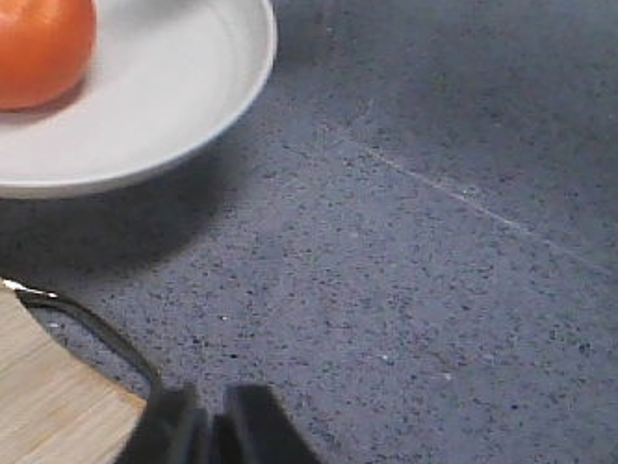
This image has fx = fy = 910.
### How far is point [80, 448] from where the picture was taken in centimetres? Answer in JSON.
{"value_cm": 30.2}

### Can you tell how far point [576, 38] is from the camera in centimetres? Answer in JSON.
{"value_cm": 62.0}

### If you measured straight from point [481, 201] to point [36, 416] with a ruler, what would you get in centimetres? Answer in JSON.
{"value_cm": 25.4}

